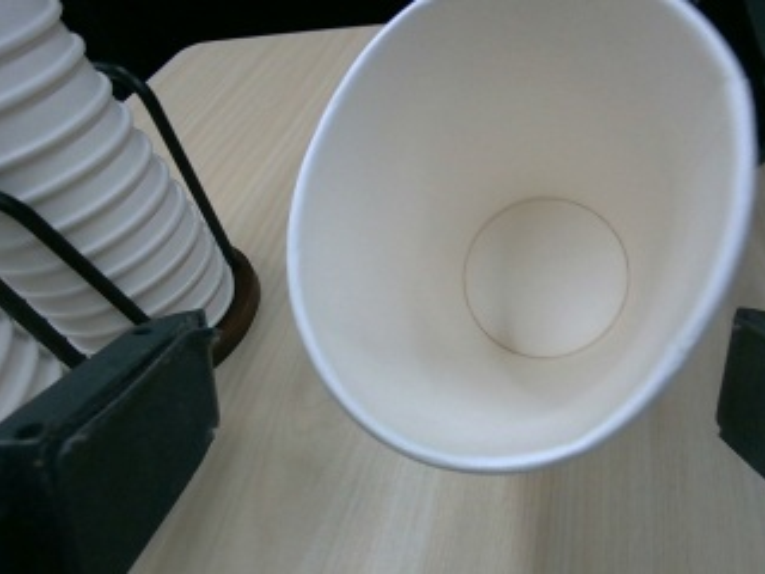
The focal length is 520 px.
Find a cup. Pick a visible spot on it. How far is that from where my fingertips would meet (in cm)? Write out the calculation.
Where the fingertips would meet: pixel (469, 321), depth ≈ 11.4 cm
Cup: pixel (479, 92), depth ≈ 12.1 cm
Ahead = object depth − fingertip depth = 12.1 − 11.4 = 0.7 cm
Right of the fingertips ≈ 0.3 cm
Down from the fingertips ≈ -5.3 cm
Straight-line distance = √(ahead² + right² + down²) = √(0.7² + 0.3² + (-5.3)²) = 5.4 cm
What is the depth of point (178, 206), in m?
0.242
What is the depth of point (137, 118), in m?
0.481
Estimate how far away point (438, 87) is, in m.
0.119
